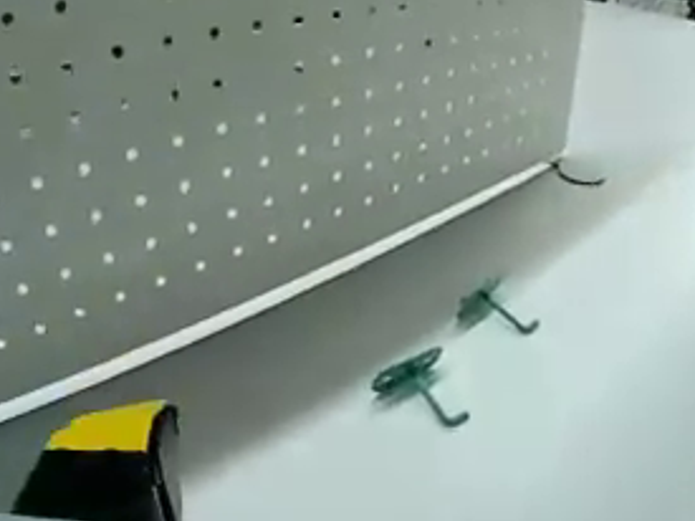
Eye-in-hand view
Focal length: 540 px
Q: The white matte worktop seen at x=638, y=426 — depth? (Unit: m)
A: That's 0.254 metres.
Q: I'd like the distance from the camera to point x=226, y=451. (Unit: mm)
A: Somewhere near 262 millimetres.
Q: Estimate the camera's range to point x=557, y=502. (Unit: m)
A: Roughly 0.226 metres.
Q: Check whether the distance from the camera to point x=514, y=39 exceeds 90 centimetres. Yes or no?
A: no
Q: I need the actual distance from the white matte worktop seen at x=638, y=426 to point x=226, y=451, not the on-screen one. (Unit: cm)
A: ~21.8 centimetres
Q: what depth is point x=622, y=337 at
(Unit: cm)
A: That's 31.2 centimetres.
